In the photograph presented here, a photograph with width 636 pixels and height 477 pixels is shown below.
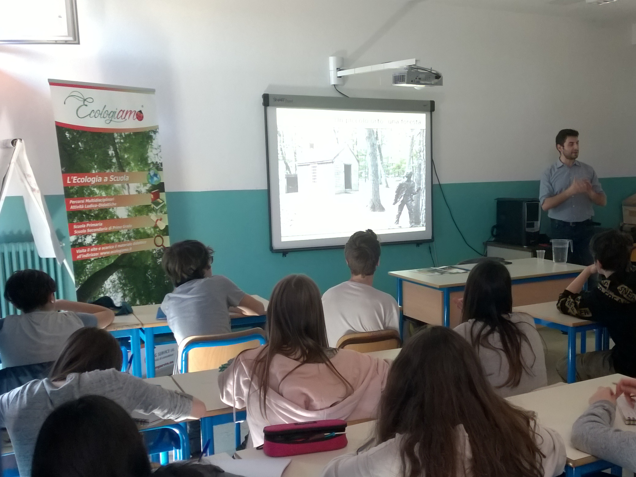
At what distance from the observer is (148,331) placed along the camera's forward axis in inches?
128

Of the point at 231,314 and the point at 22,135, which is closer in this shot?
the point at 231,314

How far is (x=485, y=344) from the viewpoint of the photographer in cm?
206

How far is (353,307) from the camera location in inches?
109

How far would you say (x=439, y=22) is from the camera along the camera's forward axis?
559cm

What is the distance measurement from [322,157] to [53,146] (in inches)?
90.7

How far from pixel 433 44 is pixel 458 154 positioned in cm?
113

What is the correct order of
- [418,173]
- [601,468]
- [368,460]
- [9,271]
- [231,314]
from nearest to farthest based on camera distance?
[368,460], [601,468], [231,314], [9,271], [418,173]

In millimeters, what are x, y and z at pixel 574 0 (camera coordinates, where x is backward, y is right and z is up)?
(-5572, 2548, 2364)

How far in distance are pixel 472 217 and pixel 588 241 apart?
1166mm

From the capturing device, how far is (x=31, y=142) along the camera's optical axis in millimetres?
4126

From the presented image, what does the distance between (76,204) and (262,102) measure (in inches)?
71.6

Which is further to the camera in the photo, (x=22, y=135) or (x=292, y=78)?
(x=292, y=78)

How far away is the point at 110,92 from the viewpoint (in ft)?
13.3

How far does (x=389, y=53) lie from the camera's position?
5.39 metres

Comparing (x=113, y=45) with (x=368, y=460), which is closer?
(x=368, y=460)

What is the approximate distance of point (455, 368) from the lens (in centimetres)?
123

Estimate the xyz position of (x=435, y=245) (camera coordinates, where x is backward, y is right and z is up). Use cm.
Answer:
(-585, 123, -7)

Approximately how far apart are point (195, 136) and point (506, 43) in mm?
3511

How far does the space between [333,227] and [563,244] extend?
2.02m

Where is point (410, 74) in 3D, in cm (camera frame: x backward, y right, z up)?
(-427, 70, 125)

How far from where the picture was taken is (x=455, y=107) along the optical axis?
5.76 meters

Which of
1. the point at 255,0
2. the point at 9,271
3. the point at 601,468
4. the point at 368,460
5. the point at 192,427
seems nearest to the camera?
the point at 368,460
